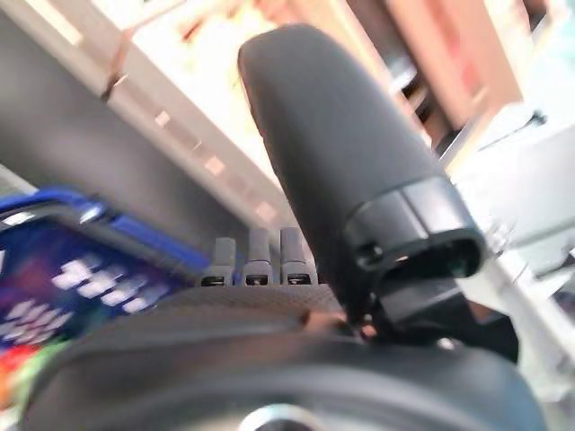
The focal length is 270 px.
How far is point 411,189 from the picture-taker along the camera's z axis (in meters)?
0.05

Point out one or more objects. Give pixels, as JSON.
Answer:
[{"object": "basket", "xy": [54, 260]}]

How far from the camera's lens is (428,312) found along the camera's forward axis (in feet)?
0.18
